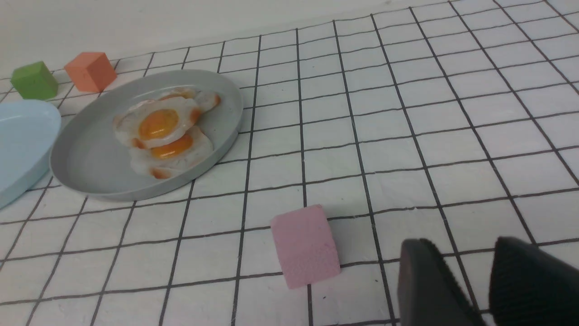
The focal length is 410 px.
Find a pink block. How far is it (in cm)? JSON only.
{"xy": [300, 227], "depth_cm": 25.3}
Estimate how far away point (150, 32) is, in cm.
55.5
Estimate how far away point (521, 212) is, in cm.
27.9
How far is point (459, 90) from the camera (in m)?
0.385
